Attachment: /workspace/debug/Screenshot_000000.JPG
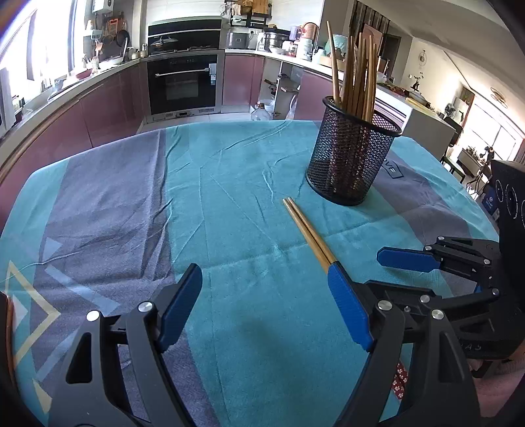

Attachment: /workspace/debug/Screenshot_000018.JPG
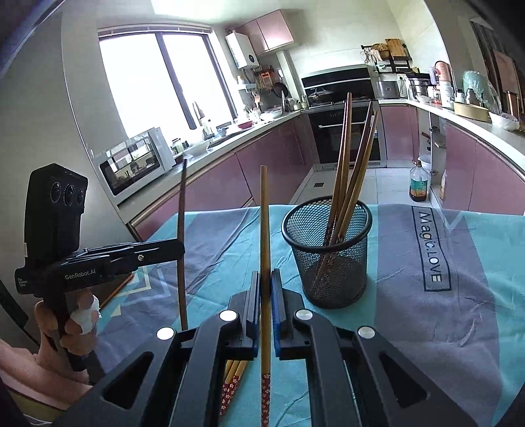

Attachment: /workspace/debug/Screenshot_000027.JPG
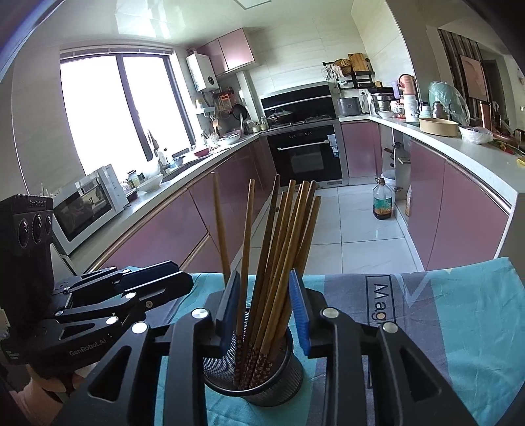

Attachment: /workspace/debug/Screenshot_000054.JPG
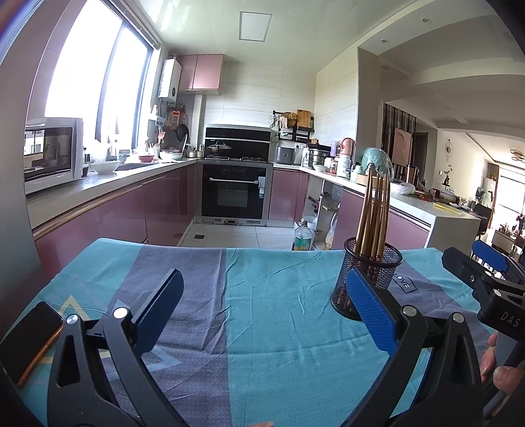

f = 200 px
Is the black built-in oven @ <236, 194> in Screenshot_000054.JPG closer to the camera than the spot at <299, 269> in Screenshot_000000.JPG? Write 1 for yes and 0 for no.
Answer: 0
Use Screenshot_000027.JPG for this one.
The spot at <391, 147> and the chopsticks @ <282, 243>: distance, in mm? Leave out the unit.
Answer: 1777
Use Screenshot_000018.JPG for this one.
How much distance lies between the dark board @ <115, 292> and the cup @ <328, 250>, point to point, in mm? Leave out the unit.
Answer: 450
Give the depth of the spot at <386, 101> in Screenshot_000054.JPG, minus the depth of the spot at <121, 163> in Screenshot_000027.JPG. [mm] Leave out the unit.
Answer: 1392
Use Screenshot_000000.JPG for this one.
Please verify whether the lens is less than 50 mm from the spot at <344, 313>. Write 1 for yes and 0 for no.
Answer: 0
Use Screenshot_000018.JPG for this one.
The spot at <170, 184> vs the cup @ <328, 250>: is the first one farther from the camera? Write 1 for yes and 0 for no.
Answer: 1
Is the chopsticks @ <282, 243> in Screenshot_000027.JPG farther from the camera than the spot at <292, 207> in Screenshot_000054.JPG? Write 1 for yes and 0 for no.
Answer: 0
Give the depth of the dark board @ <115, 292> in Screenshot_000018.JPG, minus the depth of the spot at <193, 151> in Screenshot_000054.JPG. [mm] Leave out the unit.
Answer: -2082
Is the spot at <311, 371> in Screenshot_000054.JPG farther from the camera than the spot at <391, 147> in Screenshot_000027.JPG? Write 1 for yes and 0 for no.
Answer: 0
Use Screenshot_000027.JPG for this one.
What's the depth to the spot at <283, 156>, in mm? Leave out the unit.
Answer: 2161
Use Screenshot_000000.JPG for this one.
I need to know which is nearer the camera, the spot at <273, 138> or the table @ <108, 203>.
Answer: table @ <108, 203>
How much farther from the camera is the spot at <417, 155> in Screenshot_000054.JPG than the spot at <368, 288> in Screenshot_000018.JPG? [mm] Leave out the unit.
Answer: 2900
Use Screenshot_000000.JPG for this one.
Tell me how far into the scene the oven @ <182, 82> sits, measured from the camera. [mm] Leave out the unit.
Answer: 1673
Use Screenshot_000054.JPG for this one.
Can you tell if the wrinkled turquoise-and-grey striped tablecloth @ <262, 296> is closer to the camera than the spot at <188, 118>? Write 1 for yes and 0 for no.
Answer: 1
